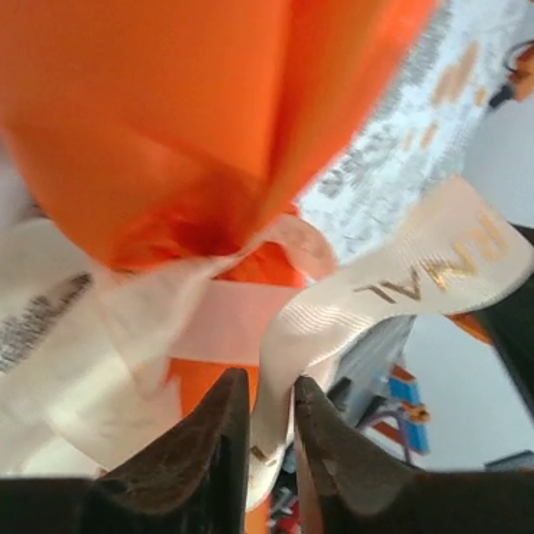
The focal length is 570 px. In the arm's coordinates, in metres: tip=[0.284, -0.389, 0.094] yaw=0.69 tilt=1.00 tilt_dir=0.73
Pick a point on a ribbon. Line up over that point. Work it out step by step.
Ribbon: pixel (429, 277)
Where the gripper would land: (180, 335)
Gap right in the image ≈ 0.031 m
Gap up in the image ≈ 0.028 m
Image right, in the arm's axes = (cos(yaw), sin(yaw)) = (cos(0.69), sin(0.69)) = (0.771, 0.637)
Image up, in the arm's axes = (-sin(yaw), cos(yaw)) = (-0.637, 0.771)
Move = gap right × image right + gap up × image up = 0.031 × (0.771, 0.637) + 0.028 × (-0.637, 0.771) = (0.006, 0.041) m
Target = tip + move = (0.284, -0.389) + (0.006, 0.041) = (0.290, -0.348) m
Length of the move = √(0.006² + 0.041²) = 0.041 m
Already lined up (within 0.02 m)? 0.041 ≥ 0.02, so no
